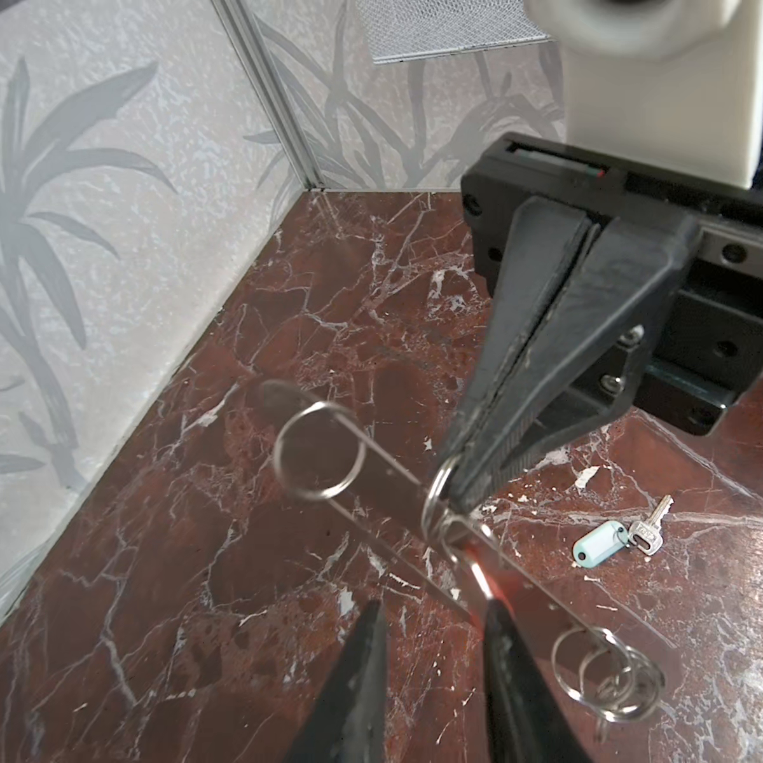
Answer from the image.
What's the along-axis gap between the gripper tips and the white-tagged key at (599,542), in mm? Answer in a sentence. For the fingertips to be even with the white-tagged key at (599,542), the arm must advance 203 millimeters.
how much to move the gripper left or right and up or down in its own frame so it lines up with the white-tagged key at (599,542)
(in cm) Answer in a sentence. To line the gripper up with the white-tagged key at (599,542) in its own frame, it should move 14.3 centimeters to the right and 18.9 centimeters down.
